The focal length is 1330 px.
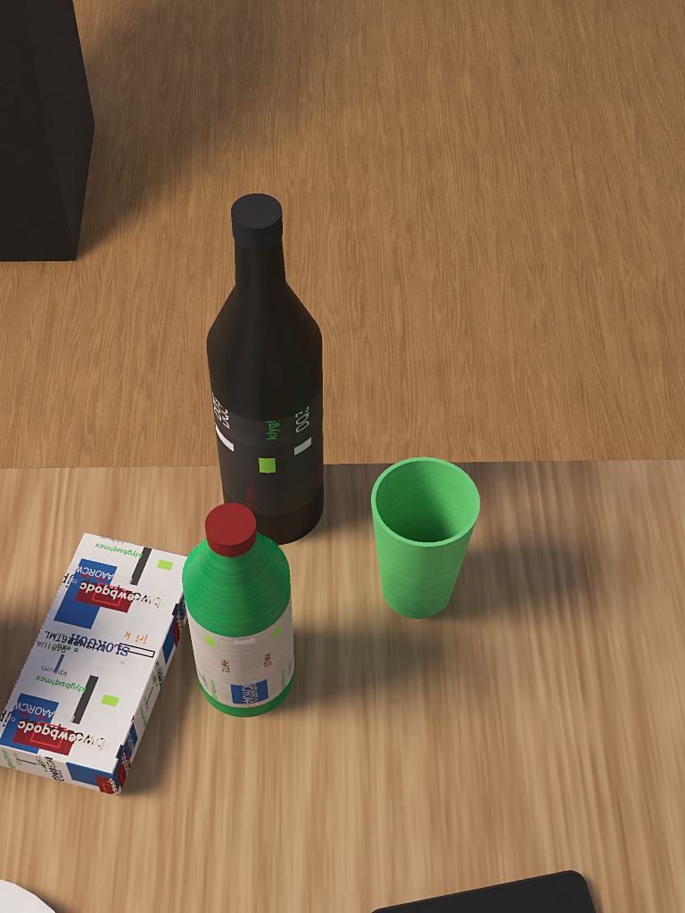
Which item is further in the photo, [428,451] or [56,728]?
[428,451]

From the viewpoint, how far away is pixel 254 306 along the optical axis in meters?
0.821

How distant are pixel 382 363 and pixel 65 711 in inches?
45.95

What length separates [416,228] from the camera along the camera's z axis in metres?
2.148

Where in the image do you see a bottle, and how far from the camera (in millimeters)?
[268,383], 848 millimeters

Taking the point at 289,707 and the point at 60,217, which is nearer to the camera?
the point at 289,707

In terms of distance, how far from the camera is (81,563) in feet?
3.097

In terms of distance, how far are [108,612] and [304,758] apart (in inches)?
6.63

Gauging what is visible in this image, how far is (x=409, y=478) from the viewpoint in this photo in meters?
0.917

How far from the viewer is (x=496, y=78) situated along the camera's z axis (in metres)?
2.379

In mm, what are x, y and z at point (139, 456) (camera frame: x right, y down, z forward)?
(-285, -1, 1870)

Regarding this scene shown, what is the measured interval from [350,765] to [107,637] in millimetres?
186

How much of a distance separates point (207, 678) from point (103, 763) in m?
0.087

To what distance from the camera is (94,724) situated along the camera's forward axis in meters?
0.870

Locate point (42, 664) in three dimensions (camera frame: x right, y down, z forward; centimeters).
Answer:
(-20.2, 14.0, 89.6)

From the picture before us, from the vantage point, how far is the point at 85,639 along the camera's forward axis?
908mm

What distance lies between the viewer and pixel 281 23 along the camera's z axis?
2.472 meters
